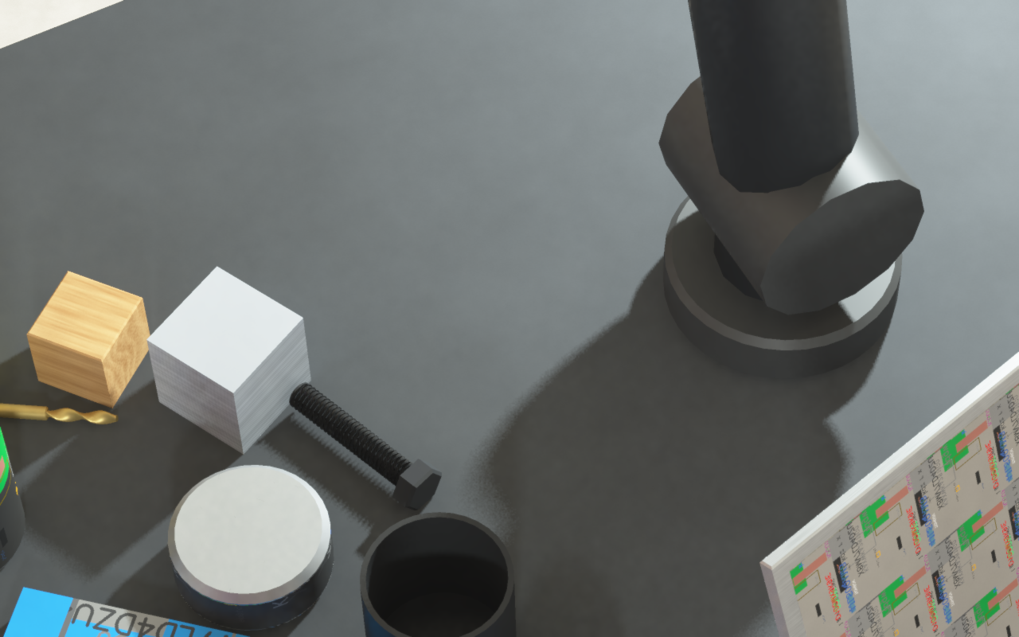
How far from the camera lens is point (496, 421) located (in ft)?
5.422

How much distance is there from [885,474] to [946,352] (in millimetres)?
308

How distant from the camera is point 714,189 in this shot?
1597 mm

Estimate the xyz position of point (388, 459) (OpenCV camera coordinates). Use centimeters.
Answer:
(-6.5, 7.6, 161.8)

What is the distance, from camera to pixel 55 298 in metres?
1.649

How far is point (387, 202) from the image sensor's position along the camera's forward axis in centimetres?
174.2

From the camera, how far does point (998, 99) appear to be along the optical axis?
177.8 cm

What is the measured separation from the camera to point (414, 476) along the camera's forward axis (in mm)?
1603

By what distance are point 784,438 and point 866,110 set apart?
237mm

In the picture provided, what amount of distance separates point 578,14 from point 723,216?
0.885ft

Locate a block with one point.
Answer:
[89,339]

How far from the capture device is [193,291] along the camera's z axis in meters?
1.633

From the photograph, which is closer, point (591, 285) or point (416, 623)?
point (416, 623)

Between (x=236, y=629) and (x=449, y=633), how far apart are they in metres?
0.111

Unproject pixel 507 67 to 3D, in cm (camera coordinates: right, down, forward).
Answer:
(-0.1, -14.9, 179.9)

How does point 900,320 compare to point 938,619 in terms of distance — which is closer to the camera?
point 938,619

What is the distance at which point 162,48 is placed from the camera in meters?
1.812

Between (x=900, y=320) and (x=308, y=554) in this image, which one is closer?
(x=308, y=554)
